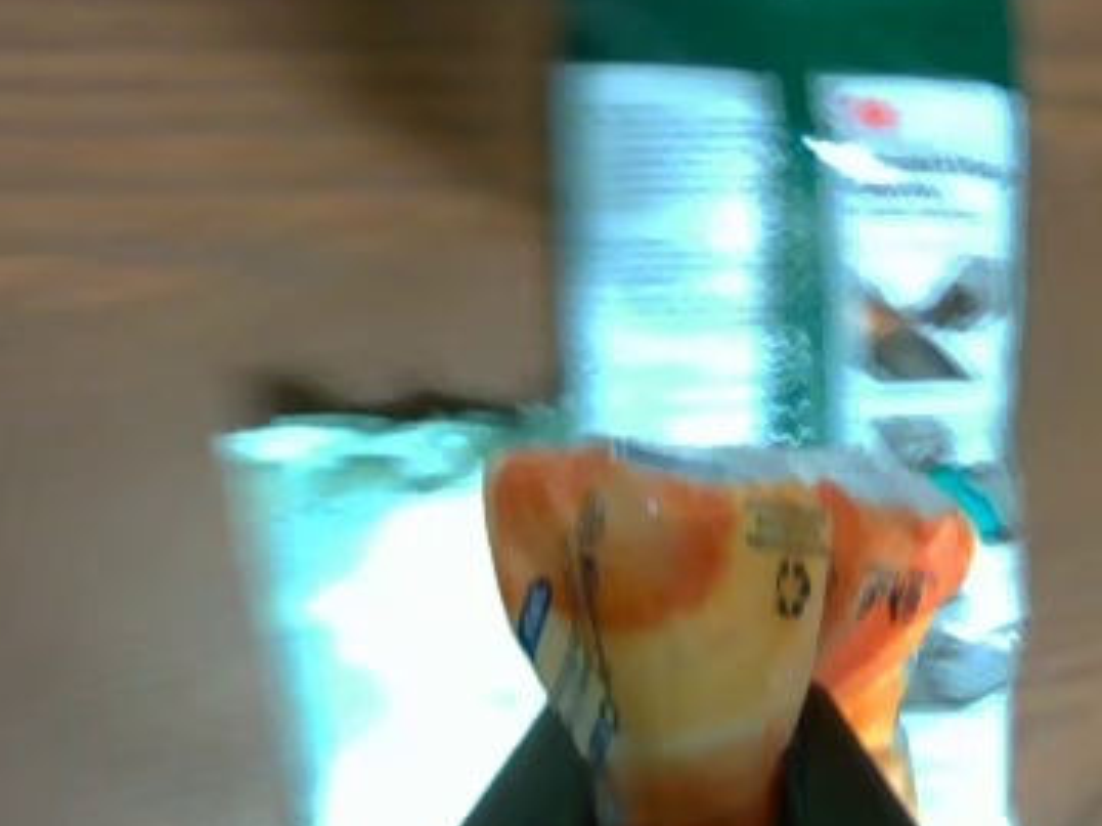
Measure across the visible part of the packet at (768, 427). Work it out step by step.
True size ≈ 13.1 cm
Edge pixels: (576, 428), (1012, 426)
Size in the image = √((1012 - 576)² + (428 - 426)²) = 436 px
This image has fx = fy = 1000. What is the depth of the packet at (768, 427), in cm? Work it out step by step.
Depth = focal length × true size / size in the image = 1000 × 13.1 / 436 = 30.0 cm
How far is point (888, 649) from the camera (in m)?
0.095
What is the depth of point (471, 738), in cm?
25.9
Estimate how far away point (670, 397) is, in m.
0.276
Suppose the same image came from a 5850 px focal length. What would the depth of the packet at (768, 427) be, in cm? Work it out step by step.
Depth = focal length × true size / size in the image = 5850 × 13.1 / 436 = 175.8 cm
